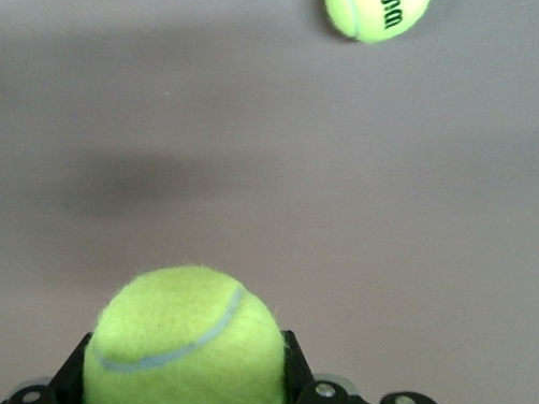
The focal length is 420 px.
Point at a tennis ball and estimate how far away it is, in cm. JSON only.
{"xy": [187, 349], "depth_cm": 10.9}
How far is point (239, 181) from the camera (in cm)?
38.0
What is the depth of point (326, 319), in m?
0.44
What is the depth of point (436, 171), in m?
0.36
